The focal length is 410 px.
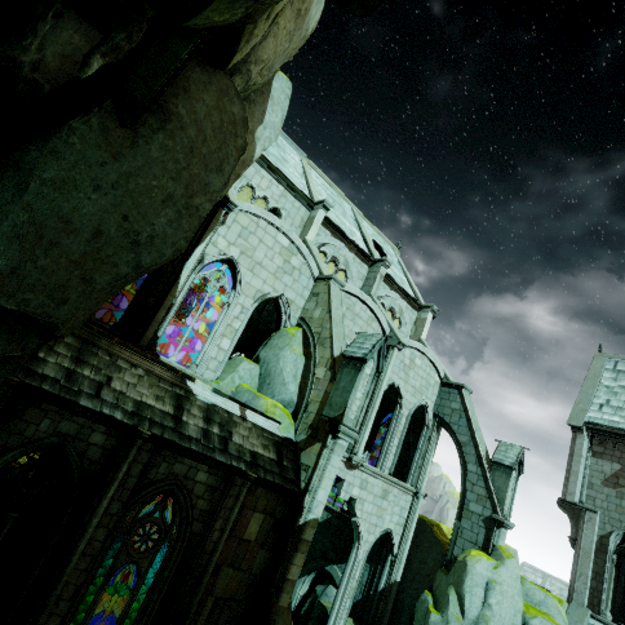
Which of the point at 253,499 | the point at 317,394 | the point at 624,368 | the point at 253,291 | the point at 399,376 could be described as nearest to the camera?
the point at 253,499

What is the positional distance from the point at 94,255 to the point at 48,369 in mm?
3690

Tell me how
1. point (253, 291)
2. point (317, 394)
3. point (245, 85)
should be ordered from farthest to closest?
point (253, 291) → point (317, 394) → point (245, 85)

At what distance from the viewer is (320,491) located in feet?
43.9

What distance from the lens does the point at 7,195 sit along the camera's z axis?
551 centimetres

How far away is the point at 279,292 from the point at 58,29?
1259 cm

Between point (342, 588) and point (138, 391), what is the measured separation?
15.8 meters

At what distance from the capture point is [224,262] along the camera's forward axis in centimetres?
1621

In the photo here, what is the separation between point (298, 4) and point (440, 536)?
24.8 m

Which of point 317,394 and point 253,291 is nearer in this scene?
point 317,394

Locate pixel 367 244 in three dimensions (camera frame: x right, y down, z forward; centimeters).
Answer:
(366, -464, 2769)

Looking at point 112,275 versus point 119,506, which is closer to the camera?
point 112,275

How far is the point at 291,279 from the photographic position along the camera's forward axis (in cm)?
1810

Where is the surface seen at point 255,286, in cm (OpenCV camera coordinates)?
(-239, -114, 1692)

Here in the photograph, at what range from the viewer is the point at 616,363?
2673 cm

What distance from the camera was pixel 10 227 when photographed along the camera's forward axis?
5.66 meters

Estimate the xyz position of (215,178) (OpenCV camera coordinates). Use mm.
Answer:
(-2132, -2928, 8693)

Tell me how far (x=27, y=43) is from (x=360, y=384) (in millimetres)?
12332

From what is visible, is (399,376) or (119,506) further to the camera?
(399,376)

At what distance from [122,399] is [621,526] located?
24.3m

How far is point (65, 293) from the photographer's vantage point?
23.3ft

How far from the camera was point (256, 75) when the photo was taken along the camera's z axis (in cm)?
1001

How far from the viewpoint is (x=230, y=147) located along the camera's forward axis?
350 inches
